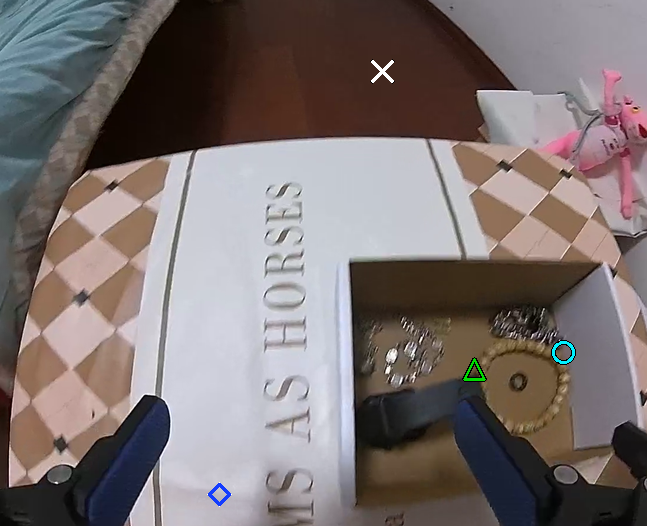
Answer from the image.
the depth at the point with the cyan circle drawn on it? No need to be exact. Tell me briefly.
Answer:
Maybe 22 centimetres.
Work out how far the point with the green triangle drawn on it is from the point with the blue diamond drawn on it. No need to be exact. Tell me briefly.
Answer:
The distance is about 19 centimetres.
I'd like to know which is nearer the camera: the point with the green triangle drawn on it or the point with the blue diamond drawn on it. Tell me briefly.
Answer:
Looks like the point with the blue diamond drawn on it.
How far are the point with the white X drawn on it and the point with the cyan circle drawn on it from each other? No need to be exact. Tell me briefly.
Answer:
The distance is about 121 centimetres.
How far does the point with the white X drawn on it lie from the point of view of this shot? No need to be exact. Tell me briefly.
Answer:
117 centimetres, roughly.
